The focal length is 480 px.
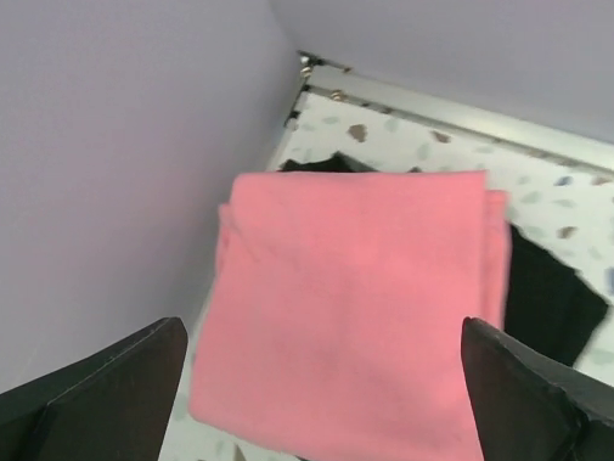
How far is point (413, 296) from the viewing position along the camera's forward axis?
1.042ft

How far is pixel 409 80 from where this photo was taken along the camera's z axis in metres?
0.413

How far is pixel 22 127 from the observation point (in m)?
0.276

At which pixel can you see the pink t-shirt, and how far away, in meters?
(351, 307), 0.333 meters

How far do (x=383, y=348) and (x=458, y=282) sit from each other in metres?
0.067

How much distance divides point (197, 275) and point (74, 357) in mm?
127

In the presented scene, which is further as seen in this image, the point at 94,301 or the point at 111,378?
the point at 94,301

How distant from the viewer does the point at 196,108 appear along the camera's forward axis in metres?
0.385

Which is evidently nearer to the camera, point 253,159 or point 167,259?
point 167,259

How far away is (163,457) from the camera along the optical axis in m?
0.410

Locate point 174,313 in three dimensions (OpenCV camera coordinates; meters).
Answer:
(-0.122, 0.077, 0.446)

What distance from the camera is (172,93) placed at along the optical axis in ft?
1.179

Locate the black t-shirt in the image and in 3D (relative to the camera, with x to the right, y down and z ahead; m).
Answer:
[547, 294], at (0.168, 0.045, 0.316)

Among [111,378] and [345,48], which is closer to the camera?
[111,378]

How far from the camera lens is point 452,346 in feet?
0.980

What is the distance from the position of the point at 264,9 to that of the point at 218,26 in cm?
5.7

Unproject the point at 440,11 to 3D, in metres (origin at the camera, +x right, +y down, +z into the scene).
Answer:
(0.089, -0.145, 0.311)

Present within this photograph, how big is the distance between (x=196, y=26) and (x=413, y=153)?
0.638 feet

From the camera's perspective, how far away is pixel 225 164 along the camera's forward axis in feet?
1.444
